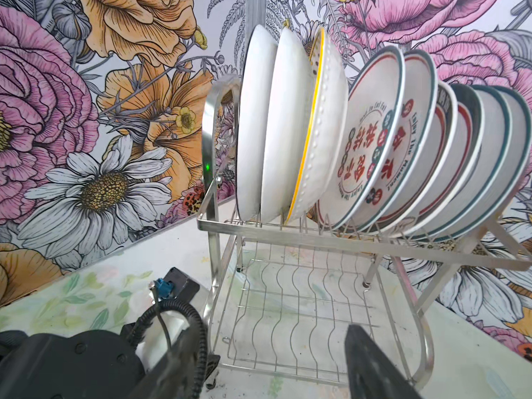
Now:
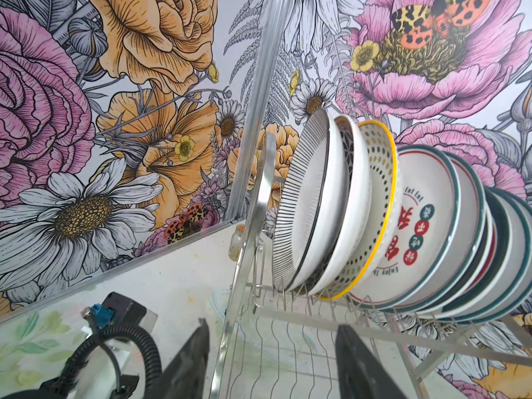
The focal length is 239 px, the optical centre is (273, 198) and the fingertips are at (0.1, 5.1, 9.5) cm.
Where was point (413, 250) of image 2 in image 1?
[374, 163]
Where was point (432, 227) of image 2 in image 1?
[390, 133]
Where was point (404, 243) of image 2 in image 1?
[369, 159]
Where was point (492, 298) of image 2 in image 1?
[465, 201]
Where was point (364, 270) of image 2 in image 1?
[297, 189]
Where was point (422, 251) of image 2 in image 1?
[379, 159]
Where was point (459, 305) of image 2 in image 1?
[428, 214]
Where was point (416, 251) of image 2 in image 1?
[376, 163]
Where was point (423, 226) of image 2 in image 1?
[383, 134]
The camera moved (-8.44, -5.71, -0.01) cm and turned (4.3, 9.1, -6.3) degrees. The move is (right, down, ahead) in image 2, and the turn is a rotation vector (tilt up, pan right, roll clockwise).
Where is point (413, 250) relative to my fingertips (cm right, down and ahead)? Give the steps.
Match in image 1: (374, 163)
Lens distortion: small
With the camera's turn undone = (374, 163) rotated by (-4.3, -9.1, 6.3) degrees = (333, 191)
Shift in x = 333 − 413 = -80 px
Pixels from centre = 333 − 273 = 60 px
Depth = (focal length × move right − pixels from centre × move ahead) / shift = (239 × (-8.44) − 60 × (-0.01)) / (-80) = (-2017.16 − (-0.6)) / (-80) = -2016.56 / (-80) = 25.2 cm
Right of the camera ≈ 14.7 cm
Down from the camera ≈ 5.1 cm
Offset = (right, down, depth) − fingertips = (14.7, 5.1, 25.2) − (0.1, 5.1, 9.5) = (14.6, 0.0, 15.7) cm
Between the fingers? no
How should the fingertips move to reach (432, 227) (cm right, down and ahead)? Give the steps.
Match in image 1: (390, 133)
Lens distortion: small
With the camera's turn undone = (390, 133) rotated by (-4.3, -9.1, 6.3) degrees = (350, 165)
Shift in x = 350 − 432 = -82 px
Pixels from centre = 350 − 273 = 77 px
Depth = (focal length × move right − pixels from centre × move ahead) / shift = (239 × (-8.44) − 77 × (-0.01)) / (-82) = (-2017.16 − (-0.77)) / (-82) = -2016.39 / (-82) = 24.6 cm
Right of the camera ≈ 16.4 cm
Down from the camera ≈ 2.8 cm
Offset = (right, down, depth) − fingertips = (16.4, 2.8, 24.6) − (0.1, 5.1, 9.5) = (16.3, -2.3, 15.1) cm
Between the fingers? no
